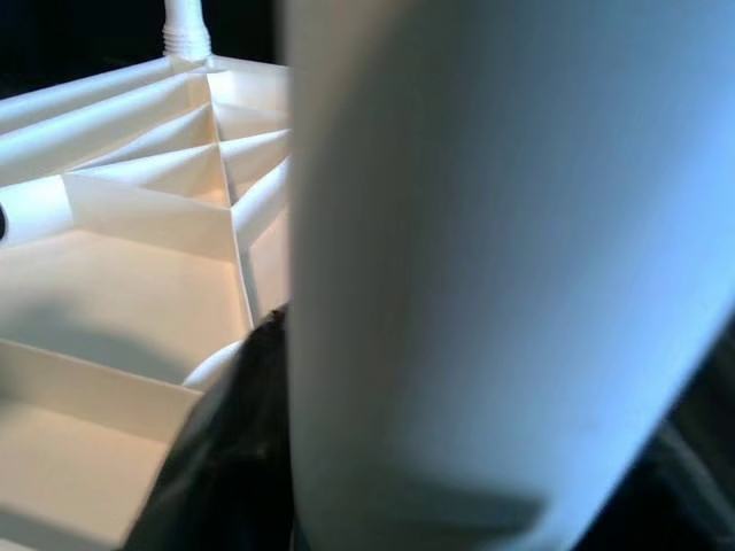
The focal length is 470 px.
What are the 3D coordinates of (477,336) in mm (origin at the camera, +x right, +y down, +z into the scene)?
(13, 7, 52)

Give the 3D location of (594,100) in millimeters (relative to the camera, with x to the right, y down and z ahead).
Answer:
(21, -16, 42)

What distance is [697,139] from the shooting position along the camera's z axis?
44 millimetres

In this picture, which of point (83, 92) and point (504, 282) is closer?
point (504, 282)

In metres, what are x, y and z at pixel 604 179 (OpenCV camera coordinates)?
(0.023, -0.009, 0.045)

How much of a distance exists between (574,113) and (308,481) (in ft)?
0.17

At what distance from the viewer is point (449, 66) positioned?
0.04 metres

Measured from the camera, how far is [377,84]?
0.04 m

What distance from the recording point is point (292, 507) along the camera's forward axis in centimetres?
6.2

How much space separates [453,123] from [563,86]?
1.0 centimetres

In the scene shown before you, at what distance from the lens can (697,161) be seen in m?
0.04

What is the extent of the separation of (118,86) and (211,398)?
375 millimetres

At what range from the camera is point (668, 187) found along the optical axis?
45 mm

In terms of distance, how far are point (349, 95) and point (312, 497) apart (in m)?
0.05

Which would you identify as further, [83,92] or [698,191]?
[83,92]

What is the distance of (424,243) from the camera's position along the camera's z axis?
1.90 inches

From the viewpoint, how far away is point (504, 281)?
0.05 meters

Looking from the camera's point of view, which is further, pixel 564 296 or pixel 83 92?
pixel 83 92

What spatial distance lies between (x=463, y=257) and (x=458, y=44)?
0.067 ft

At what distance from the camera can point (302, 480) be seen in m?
0.06

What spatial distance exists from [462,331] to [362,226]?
0.02 m
